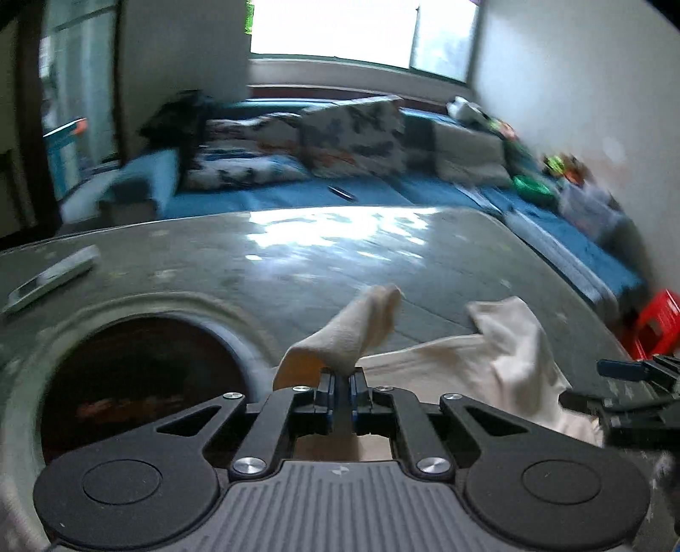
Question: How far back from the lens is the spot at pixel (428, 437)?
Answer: The distance from the camera to the spot at pixel (428, 437) comes out to 0.072 metres.

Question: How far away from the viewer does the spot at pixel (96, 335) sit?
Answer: The image puts the spot at pixel (96, 335) at a depth of 0.257 metres.

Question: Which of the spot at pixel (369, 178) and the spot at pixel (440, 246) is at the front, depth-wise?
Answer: Of the spot at pixel (369, 178) and the spot at pixel (440, 246), nearest the camera position is the spot at pixel (440, 246).

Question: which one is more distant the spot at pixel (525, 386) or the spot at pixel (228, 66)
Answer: Of the spot at pixel (525, 386) and the spot at pixel (228, 66), the one sitting further away is the spot at pixel (228, 66).

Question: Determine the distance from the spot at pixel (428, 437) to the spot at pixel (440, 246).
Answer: As the crow flies, the spot at pixel (428, 437) to the spot at pixel (440, 246) is 0.393 metres.

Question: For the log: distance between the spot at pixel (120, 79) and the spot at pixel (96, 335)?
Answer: The real-world distance between the spot at pixel (120, 79) and the spot at pixel (96, 335) is approximately 1.771 metres.

